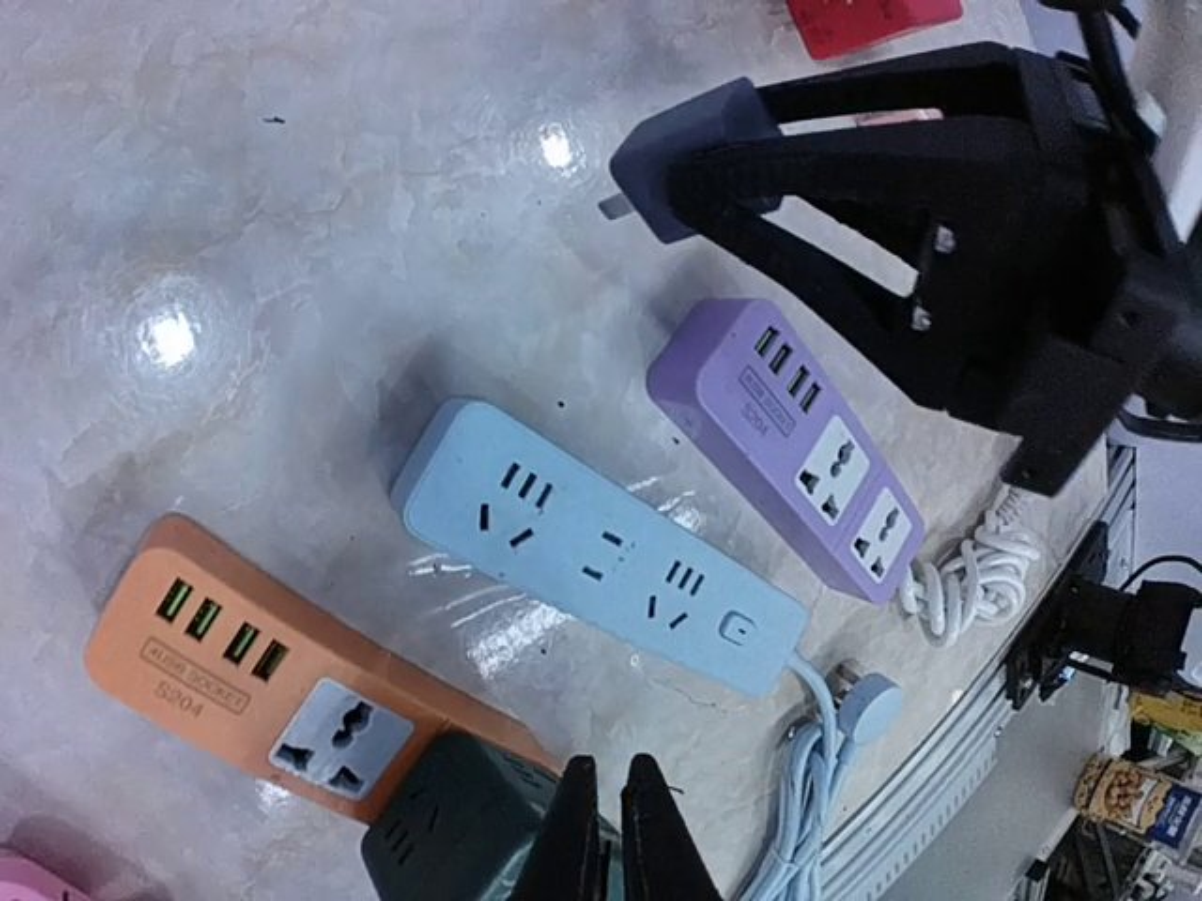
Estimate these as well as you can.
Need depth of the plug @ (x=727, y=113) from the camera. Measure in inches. 5.4 inches
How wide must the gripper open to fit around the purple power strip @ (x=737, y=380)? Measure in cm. 5.4 centimetres
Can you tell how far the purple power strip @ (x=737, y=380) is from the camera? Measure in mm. 225 millimetres
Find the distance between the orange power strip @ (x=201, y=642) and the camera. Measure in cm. 15.0 centimetres
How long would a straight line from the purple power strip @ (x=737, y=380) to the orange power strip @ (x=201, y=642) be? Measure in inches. 7.4 inches
